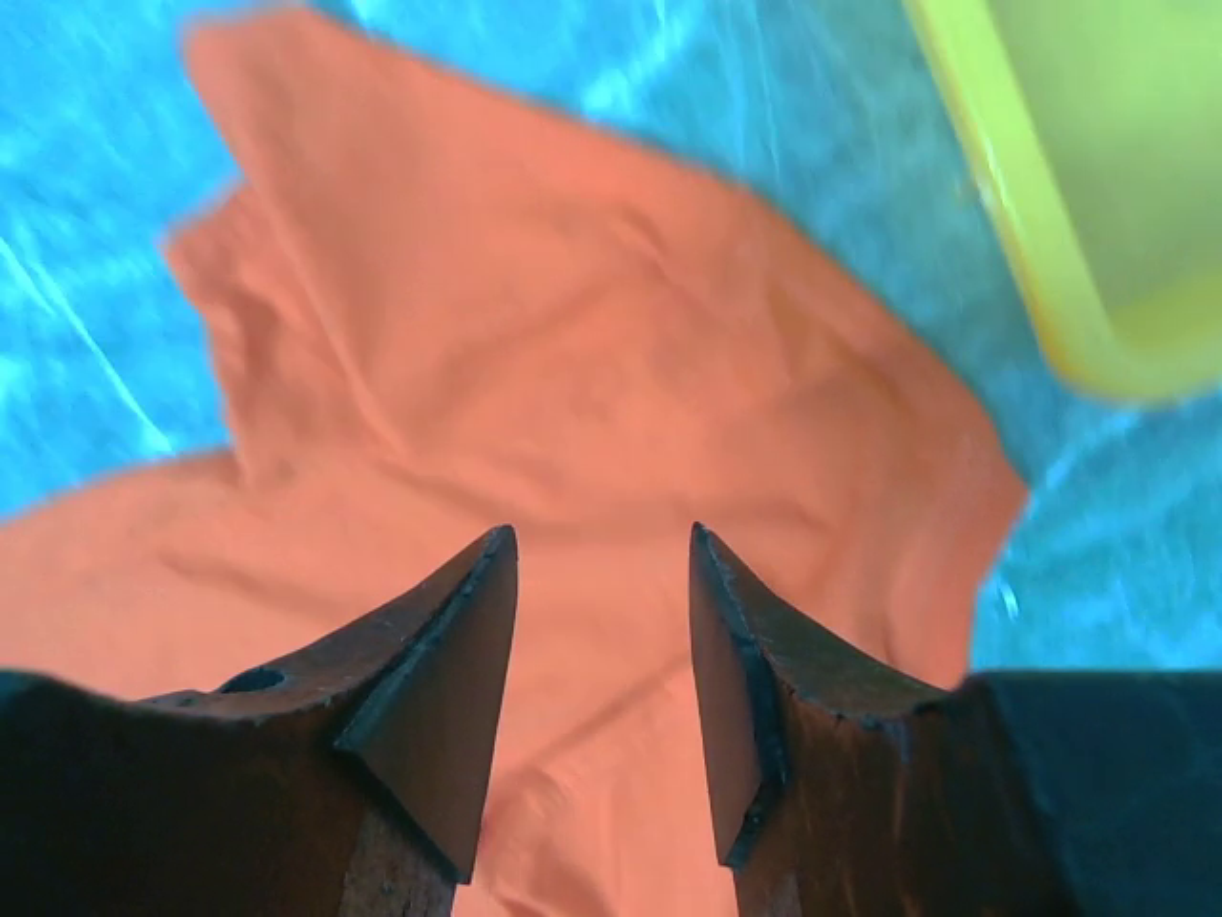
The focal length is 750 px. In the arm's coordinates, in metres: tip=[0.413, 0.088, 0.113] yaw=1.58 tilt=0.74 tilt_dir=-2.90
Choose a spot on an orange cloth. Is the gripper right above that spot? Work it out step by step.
Orange cloth: at (485, 314)
Where the gripper would land: (678, 462)
Gap right in the picture: about -0.067 m
Gap up in the picture: about 0.049 m
Picture right, in the arm's axes = (cos(yaw), sin(yaw)) = (cos(1.58), sin(1.58)) = (-0.009, 1.000)
Picture up, in the arm's axes = (-sin(yaw), cos(yaw)) = (-1.000, -0.009)
Move = gap right * picture right + gap up * picture up = -0.067 * (-0.009, 1.000) + 0.049 * (-1.000, -0.009) = (-0.048, -0.067) m
Goal = tip + move = (0.413, 0.088) + (-0.048, -0.067) = (0.365, 0.021) m
Distance to move = sqrt((-0.048)^2 + (-0.067)^2) = 0.082 m
Lined up (within 0.02 m)? 0.082 >= 0.02, so no
